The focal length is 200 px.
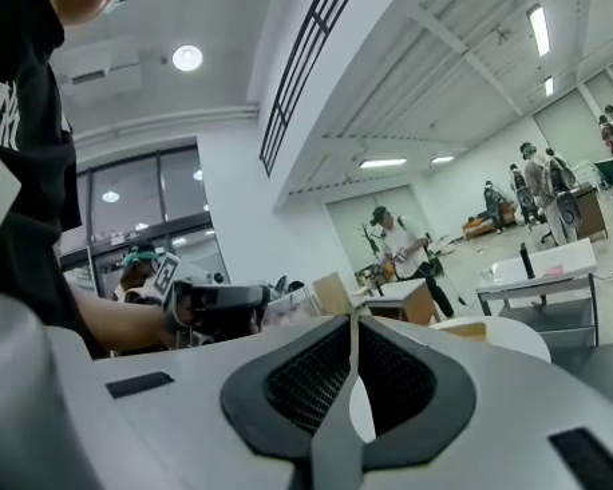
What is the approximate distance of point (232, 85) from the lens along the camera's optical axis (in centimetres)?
362.5

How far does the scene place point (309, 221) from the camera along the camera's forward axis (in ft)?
14.140

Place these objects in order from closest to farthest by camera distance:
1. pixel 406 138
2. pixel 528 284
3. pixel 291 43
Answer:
pixel 528 284
pixel 291 43
pixel 406 138

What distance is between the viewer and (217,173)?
3938 mm

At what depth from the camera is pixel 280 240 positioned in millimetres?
4043

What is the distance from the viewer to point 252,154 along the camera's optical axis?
165.23 inches

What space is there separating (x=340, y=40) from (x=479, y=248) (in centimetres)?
486.1

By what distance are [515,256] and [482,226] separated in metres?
2.475

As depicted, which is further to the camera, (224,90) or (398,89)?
(224,90)

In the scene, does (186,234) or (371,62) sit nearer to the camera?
(371,62)

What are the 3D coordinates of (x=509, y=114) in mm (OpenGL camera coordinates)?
(4604, 3012, -2612)

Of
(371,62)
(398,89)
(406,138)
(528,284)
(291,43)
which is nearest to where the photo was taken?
(528,284)

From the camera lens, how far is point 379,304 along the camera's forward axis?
74.41 inches

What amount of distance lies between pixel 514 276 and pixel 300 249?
11.771 ft

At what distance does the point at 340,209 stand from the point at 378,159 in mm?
1742

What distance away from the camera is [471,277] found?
265.0cm

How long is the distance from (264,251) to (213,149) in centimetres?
240.6

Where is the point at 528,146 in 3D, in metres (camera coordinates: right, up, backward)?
(2.650, 1.159, -1.356)

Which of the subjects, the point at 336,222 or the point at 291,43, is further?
the point at 336,222

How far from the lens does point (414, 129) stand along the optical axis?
2.835 meters

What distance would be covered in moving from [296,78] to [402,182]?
4.425 meters

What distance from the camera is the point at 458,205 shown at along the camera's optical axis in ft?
15.862

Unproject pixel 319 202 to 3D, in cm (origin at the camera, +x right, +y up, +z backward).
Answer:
(26.8, 93.4, -446.1)
